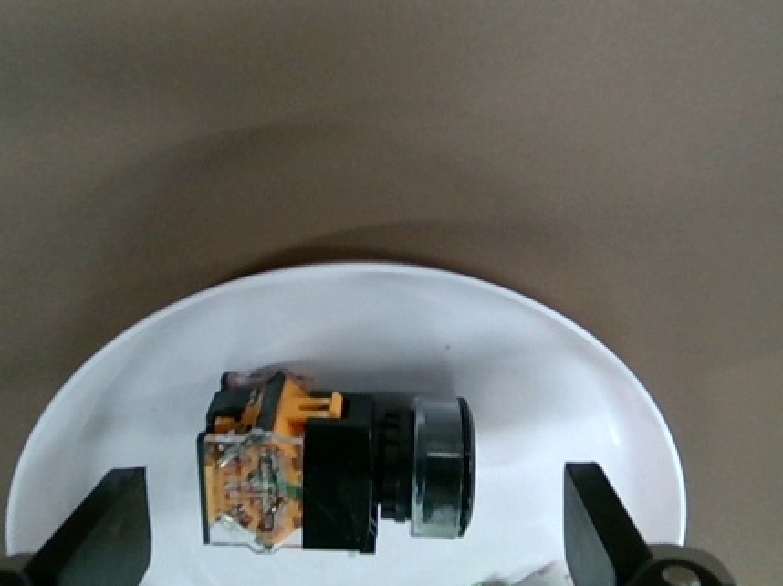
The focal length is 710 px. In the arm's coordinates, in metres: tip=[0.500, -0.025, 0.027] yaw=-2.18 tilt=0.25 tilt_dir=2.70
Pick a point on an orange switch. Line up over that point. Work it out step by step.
Orange switch: pixel (334, 473)
Spot straight below the gripper: (355, 463)
Gap right in the image ≈ -0.005 m
Gap up in the image ≈ -0.003 m
Image right, in the arm's axes = (cos(yaw), sin(yaw)) = (cos(-2.18), sin(-2.18)) = (-0.572, -0.820)
Image up, in the arm's axes = (-sin(yaw), cos(yaw)) = (0.820, -0.572)
Move = gap right × image right + gap up × image up = -0.005 × (-0.572, -0.820) + (-0.003) × (0.820, -0.572) = (0.000, 0.006) m
Goal = tip + move = (0.500, -0.025) + (0.000, 0.006) = (0.500, -0.019) m
Length of the move = √(0.000² + 0.006²) = 0.006 m
Lined up before the move (within 0.02 m)? 0.006 < 0.02, so yes
